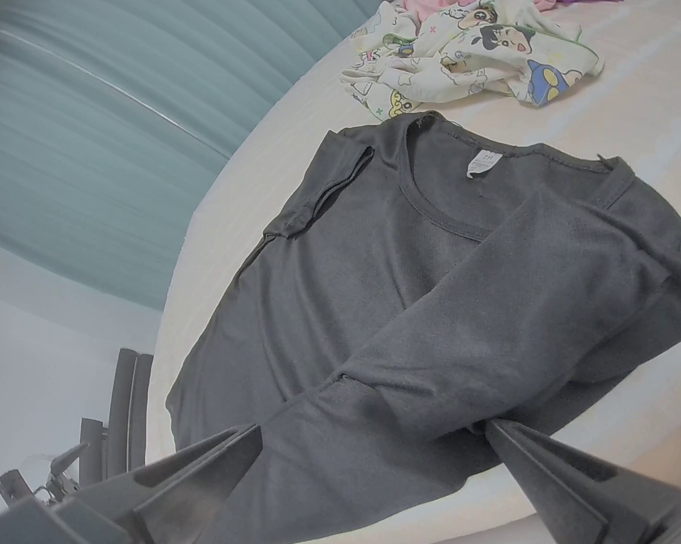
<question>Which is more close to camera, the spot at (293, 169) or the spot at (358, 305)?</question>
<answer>the spot at (358, 305)</answer>
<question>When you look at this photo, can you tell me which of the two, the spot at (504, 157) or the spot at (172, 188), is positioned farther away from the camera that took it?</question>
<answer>the spot at (172, 188)</answer>
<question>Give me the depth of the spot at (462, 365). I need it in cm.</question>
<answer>8.7cm</answer>
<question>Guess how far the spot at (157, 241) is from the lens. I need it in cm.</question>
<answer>178.8cm</answer>
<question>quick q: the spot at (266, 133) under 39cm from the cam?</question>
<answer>nope</answer>
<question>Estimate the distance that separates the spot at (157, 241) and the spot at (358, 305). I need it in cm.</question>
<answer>222.2cm</answer>
